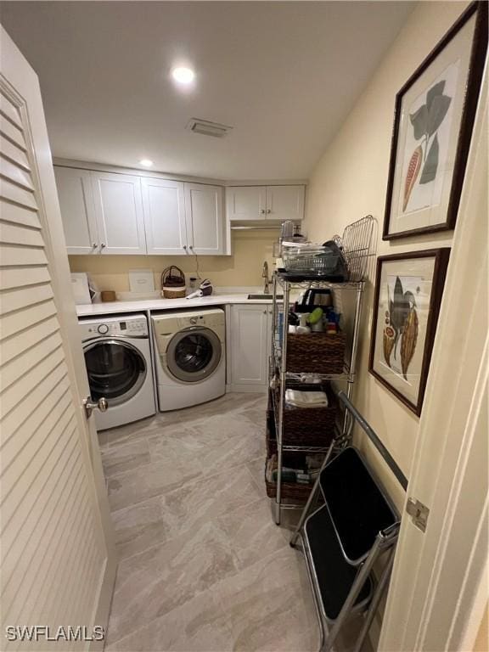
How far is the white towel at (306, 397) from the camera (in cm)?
130.6
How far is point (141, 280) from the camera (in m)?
2.844
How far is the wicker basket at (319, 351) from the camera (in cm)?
120.6
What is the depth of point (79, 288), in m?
2.428
